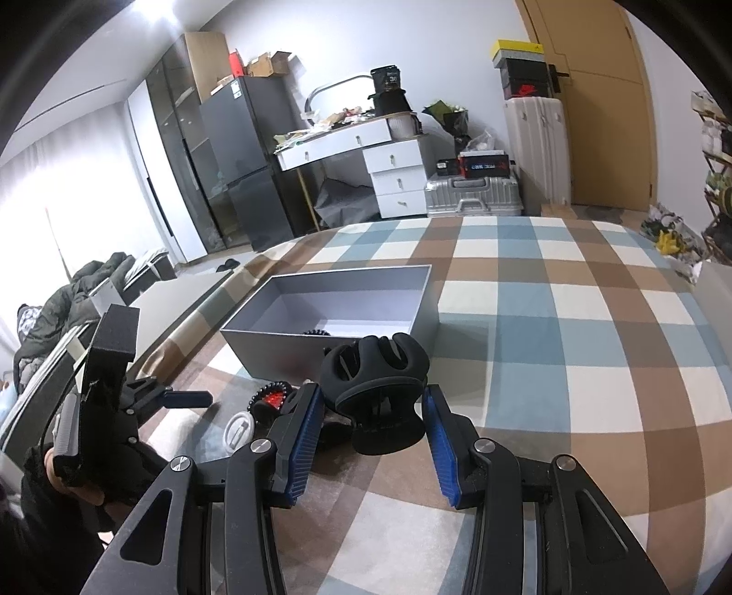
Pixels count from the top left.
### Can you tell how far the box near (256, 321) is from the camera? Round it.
~28 centimeters

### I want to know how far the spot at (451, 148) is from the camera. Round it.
~161 centimeters

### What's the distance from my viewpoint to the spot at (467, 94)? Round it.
~132 centimeters

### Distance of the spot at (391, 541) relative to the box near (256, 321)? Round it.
~24 centimeters

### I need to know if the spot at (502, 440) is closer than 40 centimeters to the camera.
Yes

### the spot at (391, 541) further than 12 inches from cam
No

